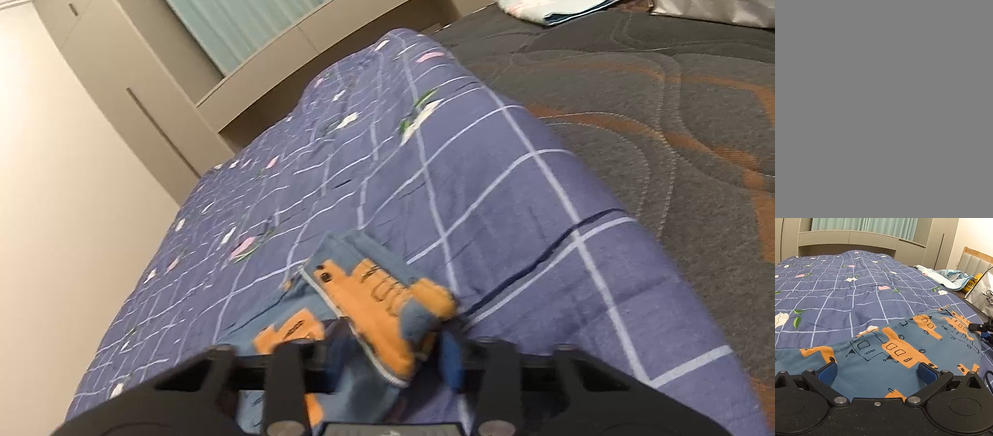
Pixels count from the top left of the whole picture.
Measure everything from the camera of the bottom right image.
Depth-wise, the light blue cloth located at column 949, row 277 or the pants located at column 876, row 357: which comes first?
the pants
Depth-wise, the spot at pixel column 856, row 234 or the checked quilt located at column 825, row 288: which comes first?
the checked quilt located at column 825, row 288
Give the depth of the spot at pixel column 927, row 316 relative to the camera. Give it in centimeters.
25.3 cm
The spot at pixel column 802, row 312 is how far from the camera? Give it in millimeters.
214 mm
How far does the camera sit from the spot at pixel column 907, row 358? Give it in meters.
0.157 m
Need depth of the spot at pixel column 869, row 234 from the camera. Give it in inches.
52.1 in
